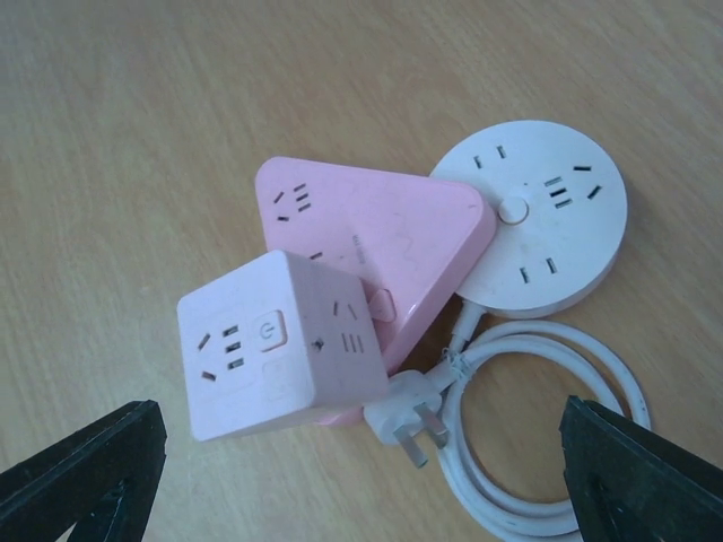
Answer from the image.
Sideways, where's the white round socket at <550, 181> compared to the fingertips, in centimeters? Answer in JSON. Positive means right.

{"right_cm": 9.2}

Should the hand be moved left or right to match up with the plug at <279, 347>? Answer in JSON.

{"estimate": "left"}

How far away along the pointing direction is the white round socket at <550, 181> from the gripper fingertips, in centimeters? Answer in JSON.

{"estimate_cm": 14.4}

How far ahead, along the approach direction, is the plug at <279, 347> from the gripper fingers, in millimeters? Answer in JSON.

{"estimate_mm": 55}

